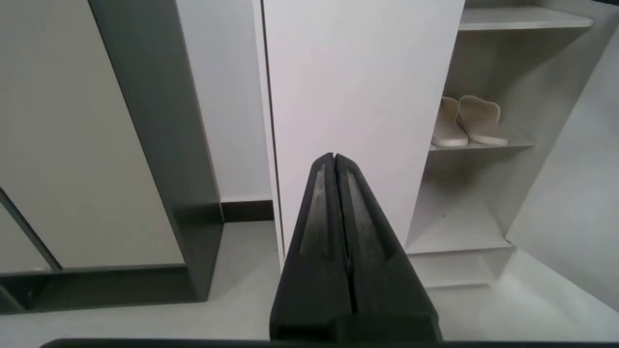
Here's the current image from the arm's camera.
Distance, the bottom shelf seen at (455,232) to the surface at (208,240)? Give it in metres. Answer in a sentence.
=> From the bottom shelf seen at (455,232) to the surface at (208,240) it is 0.539 m.
